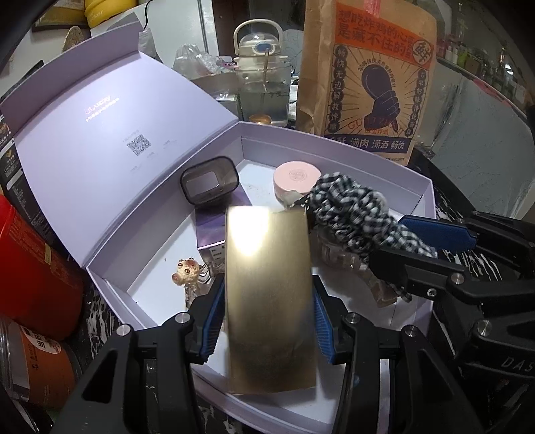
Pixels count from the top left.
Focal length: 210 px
1. please estimate depth for the lavender gift box @ (384,174)
6.9 in
2. how wide would u say the dark translucent case @ (208,183) is
1.8 in
